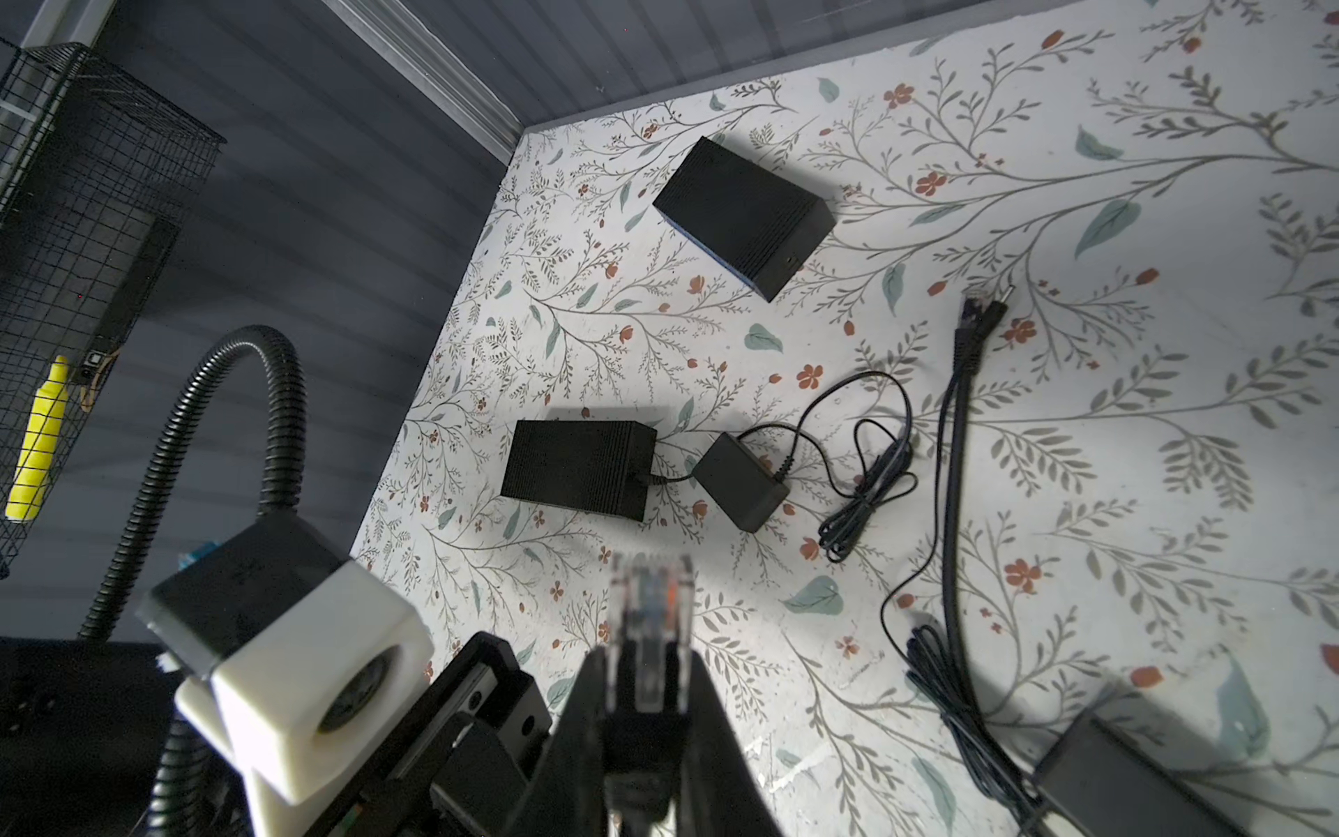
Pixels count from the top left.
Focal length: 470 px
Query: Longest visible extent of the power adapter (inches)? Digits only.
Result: 2.1
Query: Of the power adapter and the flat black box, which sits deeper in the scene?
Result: flat black box
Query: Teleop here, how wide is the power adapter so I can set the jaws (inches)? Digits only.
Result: 1.4
